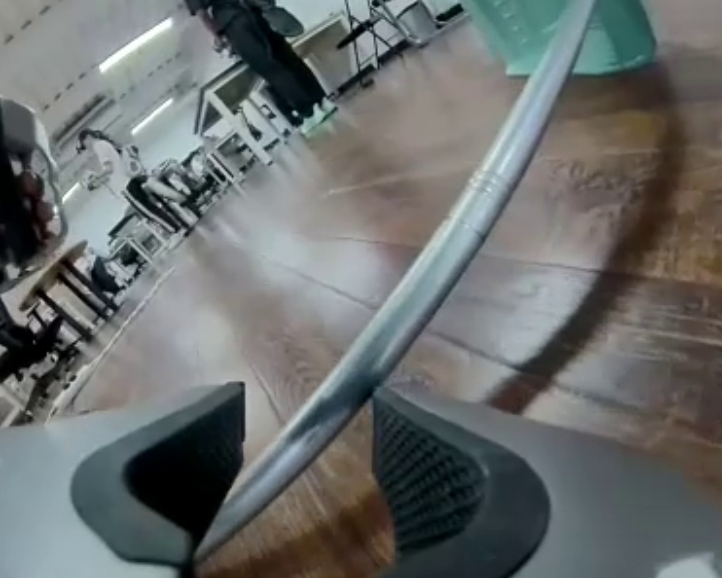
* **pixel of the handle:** [466, 224]
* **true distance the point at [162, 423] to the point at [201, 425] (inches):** 0.5
